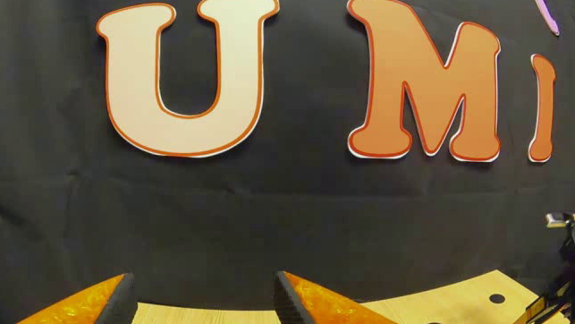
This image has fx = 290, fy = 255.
What distance separates the spot at pixel (342,174) from the black cloth wall @ (215,222)? (in centimetres) No need to be exact. My estimate is 24 centimetres.
Report the point-to-point distance between the spot at pixel (210,19) and the spot at pixel (317,191). (in centimetres) No need to be exact. roughly 38 centimetres
what's the real distance the spot at pixel (145,44) to the spot at pixel (46,292)
(in centimetres) No need to be exact. Looks like 61 centimetres.
Which one is deeper in the image, the black cloth wall @ (215,222) or the spot at pixel (210,19)? I think the black cloth wall @ (215,222).
The spot at pixel (201,313) or the spot at pixel (145,44), farther from camera? the spot at pixel (201,313)
Taking depth into account, what's the distance between the spot at pixel (411,285) and the spot at pixel (201,313)? (in centimetres) No need to be exact. Close to 47 centimetres.
In terms of distance from the camera, does the spot at pixel (411,285) exceed the spot at pixel (342,174)? yes
